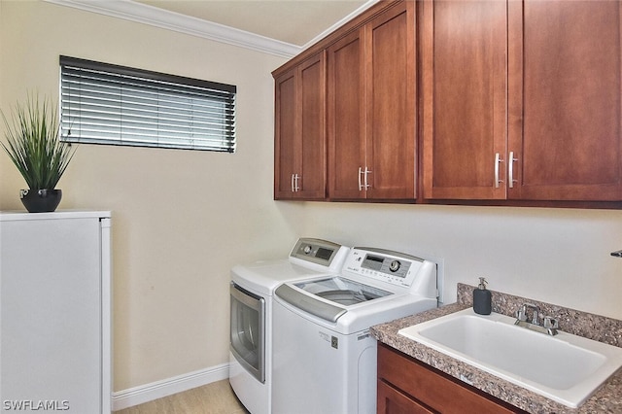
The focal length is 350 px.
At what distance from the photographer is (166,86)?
241 centimetres

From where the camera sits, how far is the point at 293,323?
5.73ft

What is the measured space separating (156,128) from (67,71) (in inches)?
22.8

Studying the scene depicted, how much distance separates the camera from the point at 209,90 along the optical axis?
2.56m

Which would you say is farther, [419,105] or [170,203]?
[170,203]

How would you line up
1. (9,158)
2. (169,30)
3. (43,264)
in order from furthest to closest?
(169,30) → (9,158) → (43,264)

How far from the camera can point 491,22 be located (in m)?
1.28

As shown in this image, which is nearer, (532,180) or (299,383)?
(532,180)

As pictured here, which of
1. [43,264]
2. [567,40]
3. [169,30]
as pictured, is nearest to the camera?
[567,40]

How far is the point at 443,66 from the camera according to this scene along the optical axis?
1457mm

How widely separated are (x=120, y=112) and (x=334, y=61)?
1.43m

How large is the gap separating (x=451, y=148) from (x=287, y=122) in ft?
4.80

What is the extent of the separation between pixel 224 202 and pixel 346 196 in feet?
3.41

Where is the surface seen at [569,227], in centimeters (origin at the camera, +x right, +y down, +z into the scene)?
(104, 8, 140)

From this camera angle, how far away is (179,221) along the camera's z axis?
244 centimetres

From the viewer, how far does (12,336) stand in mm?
1507

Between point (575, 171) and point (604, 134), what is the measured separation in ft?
0.41

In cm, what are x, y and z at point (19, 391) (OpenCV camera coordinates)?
(-128, 81, 152)

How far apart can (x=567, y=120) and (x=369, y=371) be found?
1.21 m

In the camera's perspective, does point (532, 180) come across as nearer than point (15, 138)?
Yes

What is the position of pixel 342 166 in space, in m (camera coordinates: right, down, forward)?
(0.19, -0.24, 2.05)

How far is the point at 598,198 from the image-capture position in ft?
3.34

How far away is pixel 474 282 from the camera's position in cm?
172
